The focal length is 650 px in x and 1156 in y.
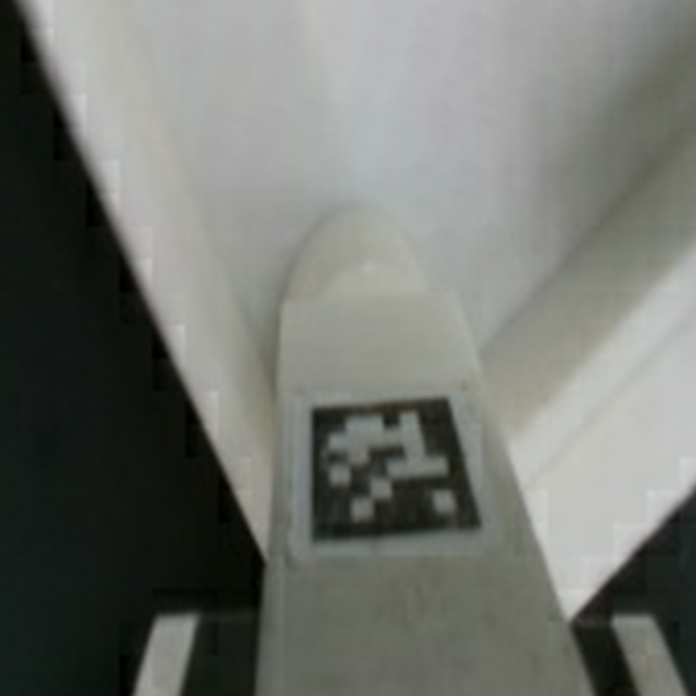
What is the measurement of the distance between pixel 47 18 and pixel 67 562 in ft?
0.237

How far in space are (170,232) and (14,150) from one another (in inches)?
1.48

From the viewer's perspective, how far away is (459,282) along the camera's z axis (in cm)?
14.6

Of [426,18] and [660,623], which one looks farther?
[660,623]

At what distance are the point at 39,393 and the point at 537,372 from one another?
105 mm

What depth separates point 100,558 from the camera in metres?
0.149

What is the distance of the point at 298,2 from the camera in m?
0.131

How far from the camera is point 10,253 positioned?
13.4 cm

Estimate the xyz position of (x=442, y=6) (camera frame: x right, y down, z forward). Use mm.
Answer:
(20, -40, 134)

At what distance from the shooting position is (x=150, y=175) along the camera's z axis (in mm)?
119

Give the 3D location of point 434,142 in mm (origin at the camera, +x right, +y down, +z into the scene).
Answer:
(19, -25, 139)

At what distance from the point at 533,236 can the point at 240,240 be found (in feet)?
0.213

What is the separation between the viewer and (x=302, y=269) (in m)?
0.136

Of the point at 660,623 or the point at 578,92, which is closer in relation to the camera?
the point at 578,92

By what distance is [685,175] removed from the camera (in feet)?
0.437

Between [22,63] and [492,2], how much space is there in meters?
0.094

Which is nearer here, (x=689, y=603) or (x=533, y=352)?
(x=533, y=352)

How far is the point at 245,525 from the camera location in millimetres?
151

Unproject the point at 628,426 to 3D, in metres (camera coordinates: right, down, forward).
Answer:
(0.055, 0.009, 0.128)

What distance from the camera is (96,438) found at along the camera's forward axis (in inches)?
5.65

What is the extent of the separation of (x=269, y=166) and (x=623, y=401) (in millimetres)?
76
